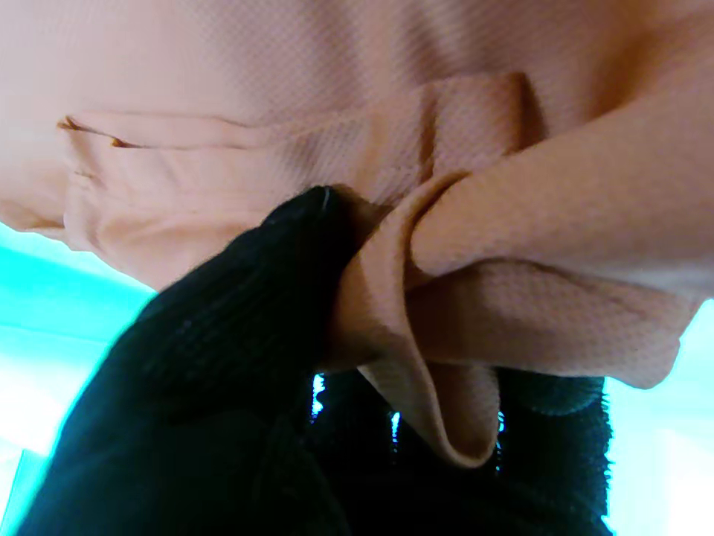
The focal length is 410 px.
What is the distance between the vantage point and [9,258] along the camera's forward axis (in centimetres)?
36.3

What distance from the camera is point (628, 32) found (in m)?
0.082

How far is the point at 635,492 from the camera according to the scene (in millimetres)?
271

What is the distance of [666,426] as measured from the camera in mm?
230

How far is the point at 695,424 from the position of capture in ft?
0.720

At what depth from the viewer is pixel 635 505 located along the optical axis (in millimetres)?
271

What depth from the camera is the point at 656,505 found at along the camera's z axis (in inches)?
10.69

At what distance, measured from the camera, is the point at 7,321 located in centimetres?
32.7

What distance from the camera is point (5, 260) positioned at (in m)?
0.362
